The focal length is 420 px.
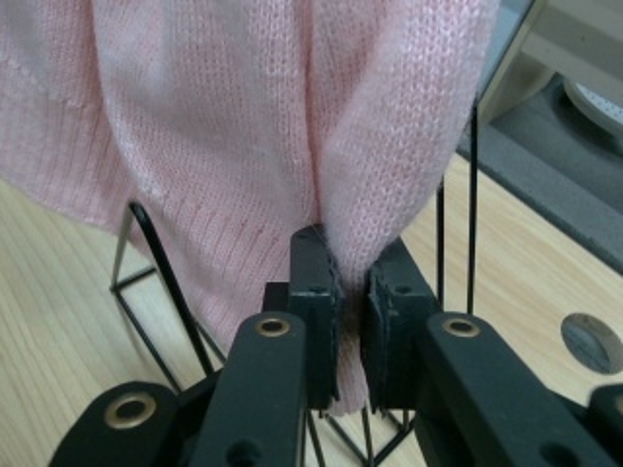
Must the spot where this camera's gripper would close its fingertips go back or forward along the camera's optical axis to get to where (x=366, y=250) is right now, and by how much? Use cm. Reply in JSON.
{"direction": "back", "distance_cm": 2.4}

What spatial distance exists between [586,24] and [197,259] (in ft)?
4.273

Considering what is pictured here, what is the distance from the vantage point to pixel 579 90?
1.549 metres

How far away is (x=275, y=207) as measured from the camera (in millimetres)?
120

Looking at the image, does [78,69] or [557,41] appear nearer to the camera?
[78,69]

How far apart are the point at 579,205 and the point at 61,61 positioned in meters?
1.488

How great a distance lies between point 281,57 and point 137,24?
64 mm

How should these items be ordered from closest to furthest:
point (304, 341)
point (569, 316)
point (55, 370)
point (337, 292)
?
point (304, 341) → point (337, 292) → point (55, 370) → point (569, 316)

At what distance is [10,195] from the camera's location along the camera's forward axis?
320 mm

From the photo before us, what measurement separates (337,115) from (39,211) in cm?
31.0

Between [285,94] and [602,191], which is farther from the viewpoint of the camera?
[602,191]

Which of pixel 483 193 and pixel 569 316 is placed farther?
pixel 483 193

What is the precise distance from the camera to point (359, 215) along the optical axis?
85 mm

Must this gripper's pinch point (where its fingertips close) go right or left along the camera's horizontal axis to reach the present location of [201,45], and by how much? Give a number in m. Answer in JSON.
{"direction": "left", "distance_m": 0.032}

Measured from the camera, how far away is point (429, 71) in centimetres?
6.9

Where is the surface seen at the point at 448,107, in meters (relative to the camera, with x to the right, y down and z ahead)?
(0.024, -0.022, 0.073)

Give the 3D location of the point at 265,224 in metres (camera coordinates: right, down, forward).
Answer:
(-0.014, -0.003, 0.128)

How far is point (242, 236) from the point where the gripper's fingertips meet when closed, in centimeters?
3.9

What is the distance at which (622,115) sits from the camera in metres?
1.487

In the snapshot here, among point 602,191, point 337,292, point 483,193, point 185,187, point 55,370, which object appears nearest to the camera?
point 337,292

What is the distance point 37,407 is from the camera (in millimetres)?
237

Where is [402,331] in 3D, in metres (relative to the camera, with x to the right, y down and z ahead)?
(0.016, 0.018, 0.076)

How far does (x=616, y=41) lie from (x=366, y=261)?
1307mm

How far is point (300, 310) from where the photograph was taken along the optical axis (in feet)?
0.253

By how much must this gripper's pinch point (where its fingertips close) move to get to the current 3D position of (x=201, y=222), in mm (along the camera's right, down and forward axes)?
(-45, -10, 33)

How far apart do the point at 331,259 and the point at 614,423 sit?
0.055m

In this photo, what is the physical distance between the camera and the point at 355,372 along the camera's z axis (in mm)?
98
